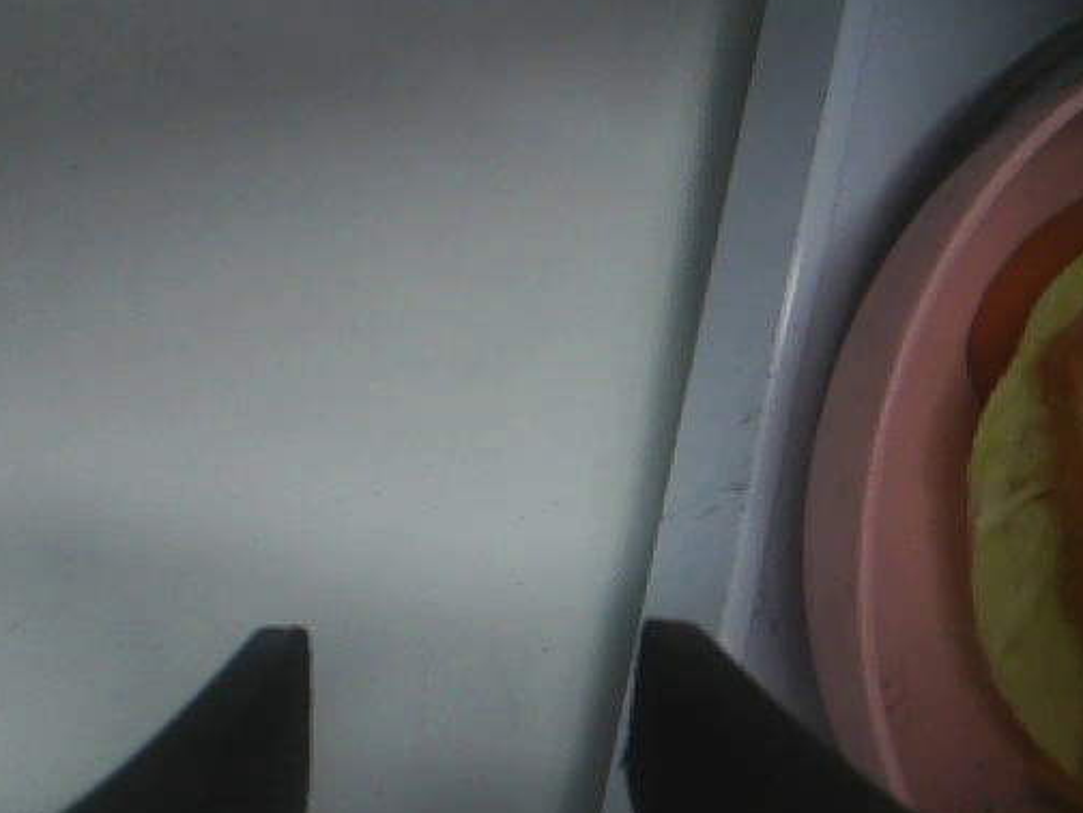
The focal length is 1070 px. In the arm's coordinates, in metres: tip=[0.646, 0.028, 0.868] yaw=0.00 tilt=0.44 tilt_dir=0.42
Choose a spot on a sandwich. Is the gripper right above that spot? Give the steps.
Sandwich: at (1043, 573)
Where the gripper would land: (229, 466)
Offset right in the picture ≈ 0.159 m
Offset up in the picture ≈ -0.021 m
Picture right, in the arm's axes = (cos(yaw), sin(yaw)) = (cos(0.00), sin(0.00)) = (1.000, 0.000)
Picture up, in the arm's axes = (-sin(yaw), cos(yaw)) = (0.000, 1.000)
Move = offset right × picture right + offset up × picture up = 0.159 × (1.000, 0.000) + (-0.021) × (0.000, 1.000) = (0.159, -0.021) m
Goal = tip + move = (0.646, 0.028) + (0.159, -0.021) = (0.805, 0.007) m
Length of the move = √(0.159² + (-0.021)²) = 0.160 m
Lined up (within 0.02 m)? 0.160 ≥ 0.02, so no
